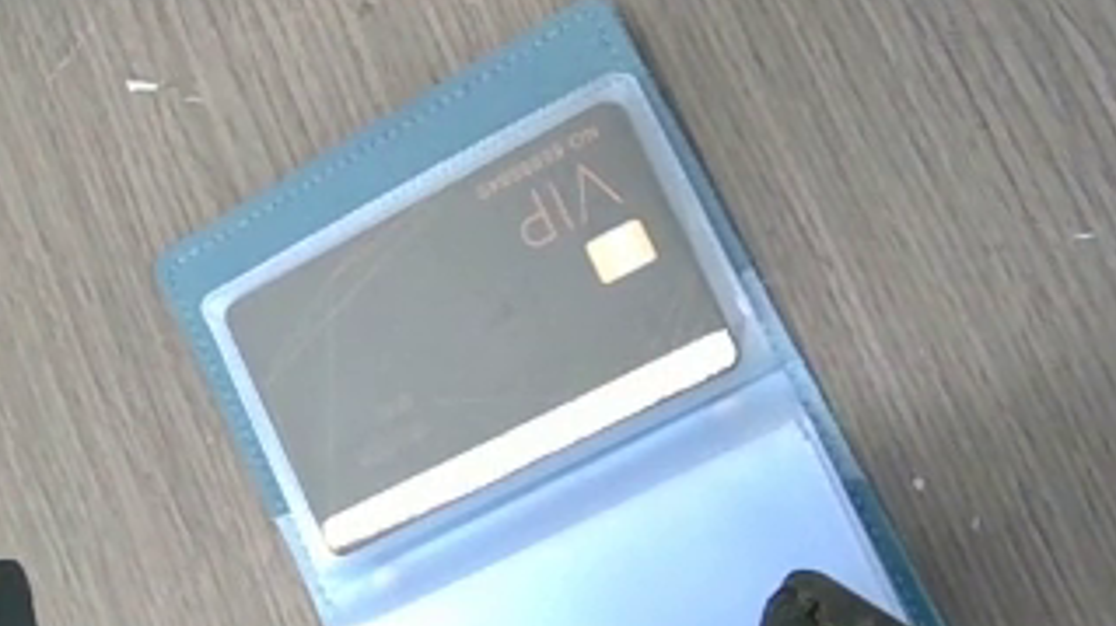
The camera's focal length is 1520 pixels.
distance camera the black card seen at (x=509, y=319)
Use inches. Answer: 11.0 inches.
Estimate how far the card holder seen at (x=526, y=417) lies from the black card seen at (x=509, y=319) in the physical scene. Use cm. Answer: 1.8 centimeters.
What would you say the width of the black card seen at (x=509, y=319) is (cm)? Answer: 5.4 centimeters.
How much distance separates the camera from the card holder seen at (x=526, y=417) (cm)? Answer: 27.7 centimeters.
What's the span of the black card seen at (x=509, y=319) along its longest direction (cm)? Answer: 8.6 centimeters.
